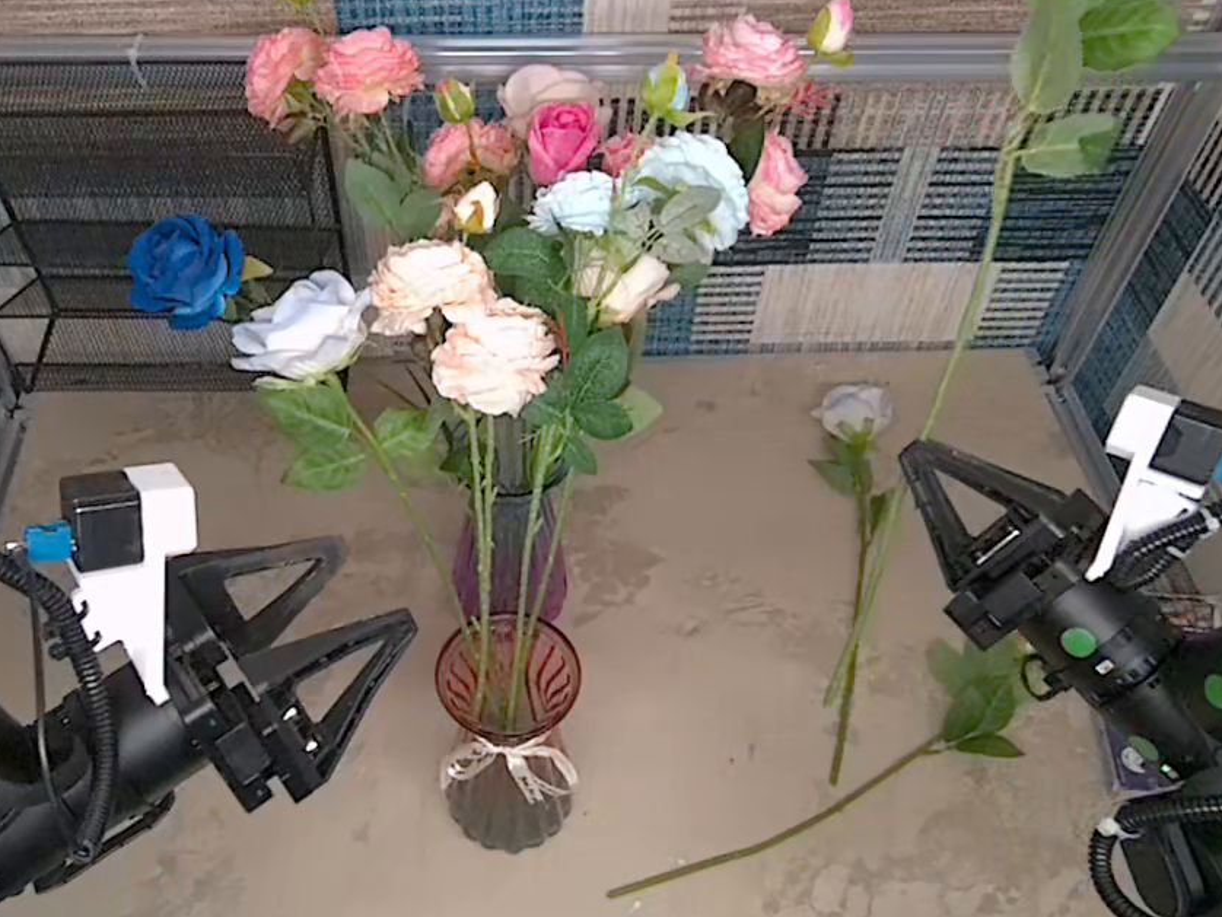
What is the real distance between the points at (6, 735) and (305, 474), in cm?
31.0
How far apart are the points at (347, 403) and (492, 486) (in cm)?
10.8
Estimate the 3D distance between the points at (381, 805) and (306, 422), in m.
0.396
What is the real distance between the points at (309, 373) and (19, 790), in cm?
32.0
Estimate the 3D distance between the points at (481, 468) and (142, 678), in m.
0.306
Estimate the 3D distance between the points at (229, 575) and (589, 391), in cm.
27.1
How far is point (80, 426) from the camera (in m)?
1.184
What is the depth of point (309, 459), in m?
0.689
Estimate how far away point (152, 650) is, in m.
0.444
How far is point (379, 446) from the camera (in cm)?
69.6
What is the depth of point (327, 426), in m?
0.683
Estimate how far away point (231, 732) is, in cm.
44.2
